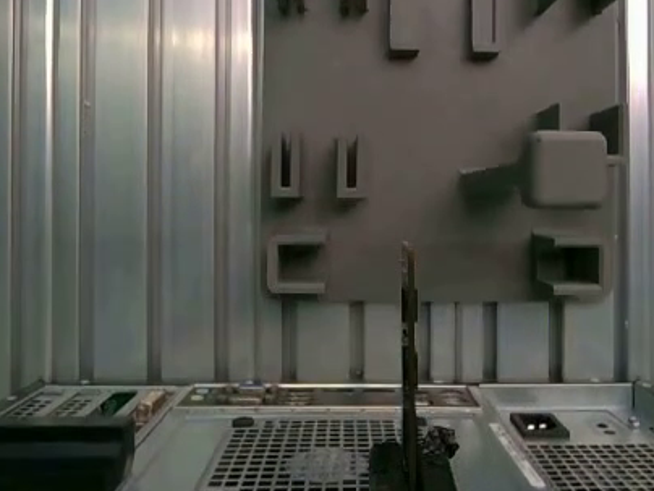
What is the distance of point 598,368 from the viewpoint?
377 millimetres

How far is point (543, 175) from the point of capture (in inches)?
9.08

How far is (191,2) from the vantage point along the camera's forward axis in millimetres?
371

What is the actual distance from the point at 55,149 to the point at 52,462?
0.658 feet

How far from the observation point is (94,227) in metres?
0.380

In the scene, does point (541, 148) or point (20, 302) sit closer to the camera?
point (541, 148)

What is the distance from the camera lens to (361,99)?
36.6 cm

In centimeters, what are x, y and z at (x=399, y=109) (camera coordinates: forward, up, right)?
(36.6, 7.9, 4.2)

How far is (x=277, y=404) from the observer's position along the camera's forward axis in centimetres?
33.4

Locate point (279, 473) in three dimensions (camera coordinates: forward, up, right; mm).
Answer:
(255, -88, -18)

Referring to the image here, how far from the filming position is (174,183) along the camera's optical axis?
378 millimetres

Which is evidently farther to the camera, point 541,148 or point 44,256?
point 44,256

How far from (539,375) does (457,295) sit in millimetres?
69

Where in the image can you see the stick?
[405,326]

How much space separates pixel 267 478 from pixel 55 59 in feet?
0.886

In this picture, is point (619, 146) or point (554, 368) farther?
point (554, 368)

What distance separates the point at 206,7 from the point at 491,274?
22.8 cm

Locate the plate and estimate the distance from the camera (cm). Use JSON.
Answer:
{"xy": [434, 117], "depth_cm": 36.6}

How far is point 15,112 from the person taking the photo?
0.378 m

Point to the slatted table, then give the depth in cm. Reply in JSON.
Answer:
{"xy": [96, 132], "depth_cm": 37.7}
